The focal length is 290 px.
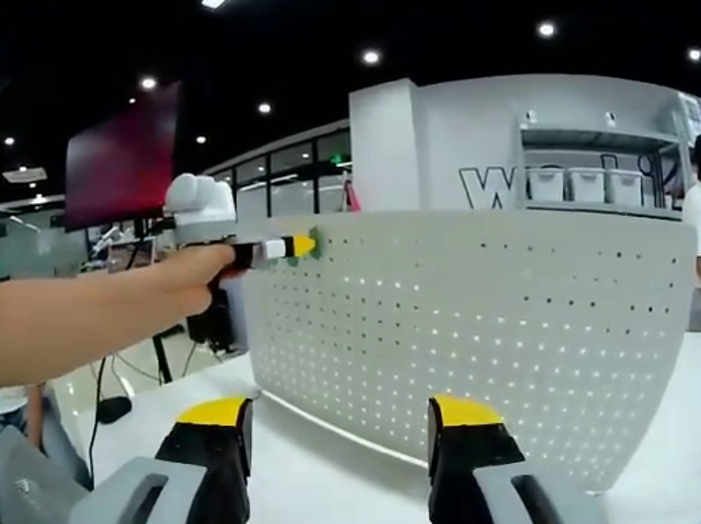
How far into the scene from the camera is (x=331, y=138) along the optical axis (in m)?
3.928

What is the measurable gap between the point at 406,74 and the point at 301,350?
3.144 m

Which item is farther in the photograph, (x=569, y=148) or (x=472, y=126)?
(x=472, y=126)

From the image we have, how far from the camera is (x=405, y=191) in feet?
8.598

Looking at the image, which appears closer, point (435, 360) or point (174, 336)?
point (435, 360)

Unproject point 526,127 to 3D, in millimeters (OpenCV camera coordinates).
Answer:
(1263, -960, 1616)

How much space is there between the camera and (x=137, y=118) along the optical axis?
0.564m

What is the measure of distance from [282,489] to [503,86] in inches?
124.39

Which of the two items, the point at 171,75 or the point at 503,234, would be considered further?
the point at 171,75

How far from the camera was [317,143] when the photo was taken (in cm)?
406.7

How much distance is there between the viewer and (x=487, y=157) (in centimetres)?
237.5

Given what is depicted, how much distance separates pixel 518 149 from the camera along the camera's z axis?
165.7cm

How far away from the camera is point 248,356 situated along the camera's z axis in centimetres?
74.6

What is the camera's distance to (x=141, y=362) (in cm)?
213.1

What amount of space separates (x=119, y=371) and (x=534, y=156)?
14.227 feet

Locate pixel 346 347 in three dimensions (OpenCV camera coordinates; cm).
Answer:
(-0.5, 12.5, 41.1)

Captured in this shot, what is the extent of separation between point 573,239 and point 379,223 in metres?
0.227

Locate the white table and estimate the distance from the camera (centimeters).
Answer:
(335, 502), 28.8 centimeters
